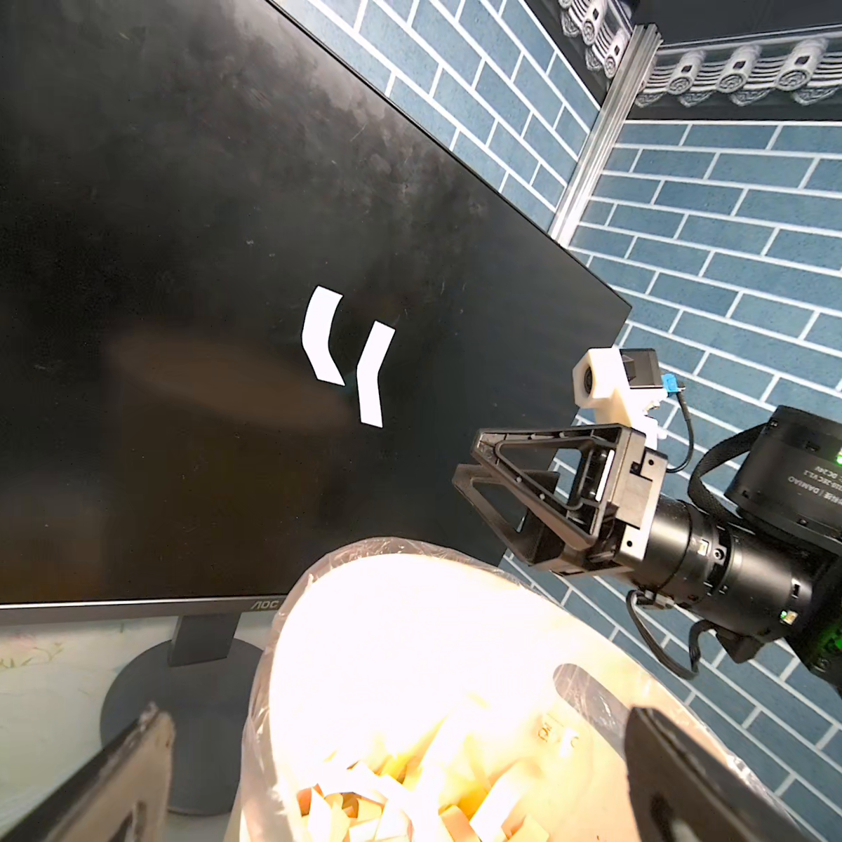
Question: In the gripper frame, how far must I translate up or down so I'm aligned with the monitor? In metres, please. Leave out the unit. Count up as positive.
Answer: 0.033

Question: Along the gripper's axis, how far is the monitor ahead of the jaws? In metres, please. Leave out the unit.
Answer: 0.204

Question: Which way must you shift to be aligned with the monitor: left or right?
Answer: left

